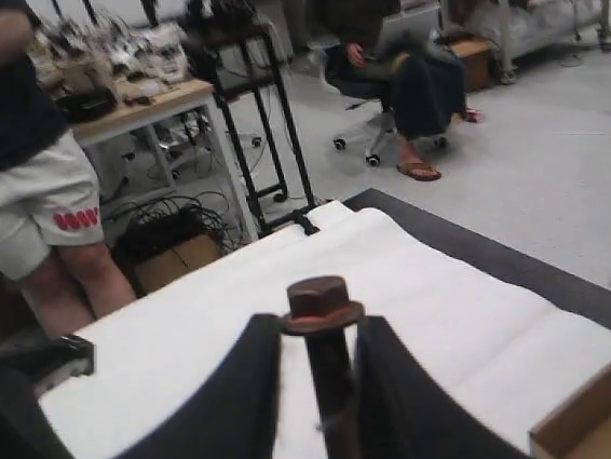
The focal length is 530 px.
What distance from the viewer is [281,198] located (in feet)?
8.711

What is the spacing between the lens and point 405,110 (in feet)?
8.146

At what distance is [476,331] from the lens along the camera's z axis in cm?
55.5

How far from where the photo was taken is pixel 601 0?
351.8 cm

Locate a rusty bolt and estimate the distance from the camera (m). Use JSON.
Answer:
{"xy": [322, 300], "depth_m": 0.114}

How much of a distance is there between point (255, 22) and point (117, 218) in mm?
1278

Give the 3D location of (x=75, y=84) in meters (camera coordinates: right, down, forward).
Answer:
(-0.773, -0.486, 1.795)

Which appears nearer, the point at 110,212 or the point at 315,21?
the point at 315,21

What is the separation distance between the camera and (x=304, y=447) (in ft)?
1.587

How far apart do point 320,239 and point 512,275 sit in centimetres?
26.8

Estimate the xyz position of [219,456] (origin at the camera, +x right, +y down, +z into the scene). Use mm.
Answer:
(-11, 28, 68)

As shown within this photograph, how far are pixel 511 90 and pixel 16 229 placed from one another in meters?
2.895

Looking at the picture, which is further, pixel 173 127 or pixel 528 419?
pixel 173 127

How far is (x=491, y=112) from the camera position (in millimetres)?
3003

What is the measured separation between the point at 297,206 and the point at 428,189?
24.41 inches

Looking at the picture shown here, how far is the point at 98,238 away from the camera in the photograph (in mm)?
1513

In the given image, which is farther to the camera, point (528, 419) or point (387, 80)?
point (387, 80)

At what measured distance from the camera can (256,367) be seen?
9.3 centimetres
